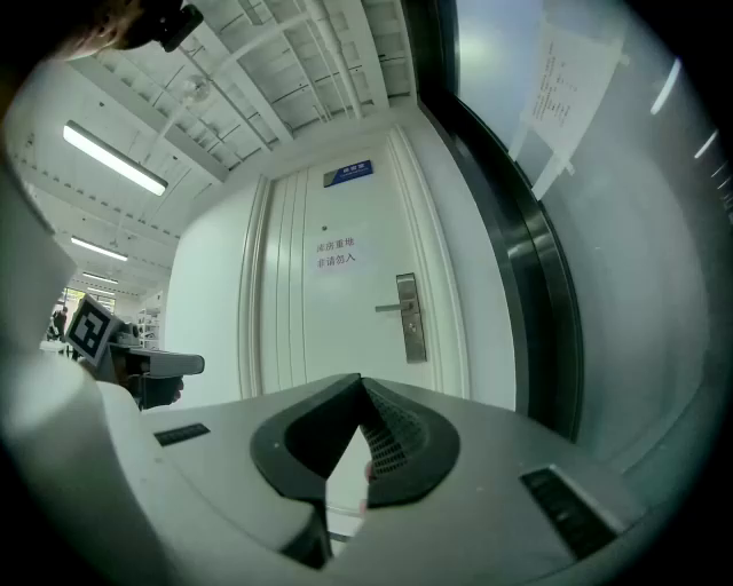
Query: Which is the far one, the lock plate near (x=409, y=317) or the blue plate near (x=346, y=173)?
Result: Probably the blue plate.
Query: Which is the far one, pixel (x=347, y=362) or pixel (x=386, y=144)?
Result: Probably pixel (x=386, y=144).
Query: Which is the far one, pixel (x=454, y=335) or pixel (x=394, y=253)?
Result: Probably pixel (x=394, y=253).
